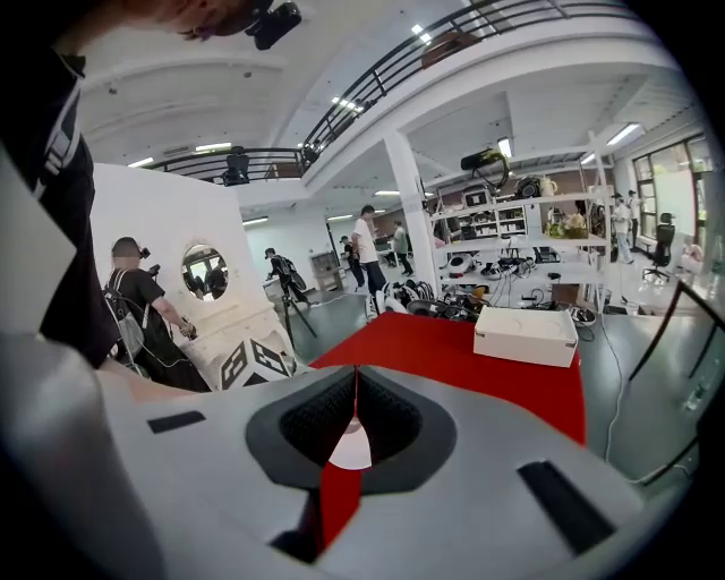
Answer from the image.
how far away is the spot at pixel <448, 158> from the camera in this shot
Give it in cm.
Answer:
324
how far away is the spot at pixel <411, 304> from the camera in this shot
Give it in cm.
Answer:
195
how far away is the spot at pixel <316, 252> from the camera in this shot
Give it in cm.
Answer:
485
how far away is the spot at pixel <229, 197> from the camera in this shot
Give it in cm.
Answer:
145
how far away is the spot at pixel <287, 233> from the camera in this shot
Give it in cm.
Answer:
436
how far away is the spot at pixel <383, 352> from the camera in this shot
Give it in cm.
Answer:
52
